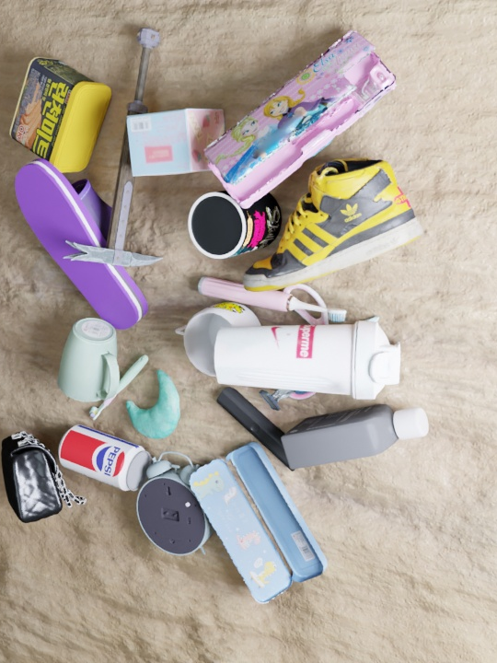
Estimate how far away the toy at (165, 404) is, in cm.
124.3
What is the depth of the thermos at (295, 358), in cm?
102.6
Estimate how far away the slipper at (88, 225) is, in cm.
120.9
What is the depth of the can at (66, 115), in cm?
119.1
